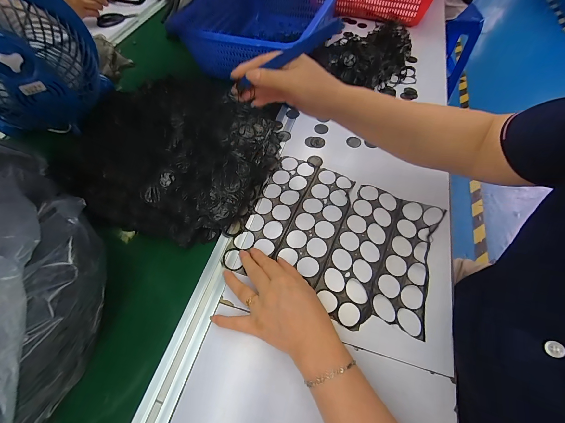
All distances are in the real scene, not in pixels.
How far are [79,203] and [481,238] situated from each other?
55.04 inches

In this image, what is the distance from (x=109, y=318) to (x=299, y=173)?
381 millimetres

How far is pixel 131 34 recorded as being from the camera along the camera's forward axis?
0.689 m

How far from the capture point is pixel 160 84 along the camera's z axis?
1.707 feet

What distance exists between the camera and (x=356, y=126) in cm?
33.9

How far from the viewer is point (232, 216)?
39.3 cm

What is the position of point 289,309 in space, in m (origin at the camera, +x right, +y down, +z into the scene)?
(0.008, 0.109, 0.282)

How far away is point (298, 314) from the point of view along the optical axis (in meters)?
0.279

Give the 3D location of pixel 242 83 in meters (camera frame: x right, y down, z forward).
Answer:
(-0.053, -0.171, 0.338)

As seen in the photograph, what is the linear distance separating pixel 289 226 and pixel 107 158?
33.0cm

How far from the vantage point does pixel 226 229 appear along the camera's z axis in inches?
15.25

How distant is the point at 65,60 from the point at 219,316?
18.42 inches

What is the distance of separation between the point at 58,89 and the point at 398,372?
64.5 cm

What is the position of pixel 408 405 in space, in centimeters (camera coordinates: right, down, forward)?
(14.1, 21.7, 28.2)

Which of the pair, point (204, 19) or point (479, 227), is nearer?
point (204, 19)

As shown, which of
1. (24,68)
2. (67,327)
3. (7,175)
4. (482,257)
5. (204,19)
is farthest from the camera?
(482,257)

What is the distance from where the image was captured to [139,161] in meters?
0.430

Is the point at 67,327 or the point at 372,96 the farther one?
the point at 372,96

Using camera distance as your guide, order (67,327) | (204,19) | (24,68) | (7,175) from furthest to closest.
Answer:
1. (204,19)
2. (24,68)
3. (7,175)
4. (67,327)

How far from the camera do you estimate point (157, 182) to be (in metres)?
0.406

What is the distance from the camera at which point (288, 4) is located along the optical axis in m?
0.707

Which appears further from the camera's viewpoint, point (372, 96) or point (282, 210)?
point (282, 210)

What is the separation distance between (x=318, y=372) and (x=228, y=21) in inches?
32.56
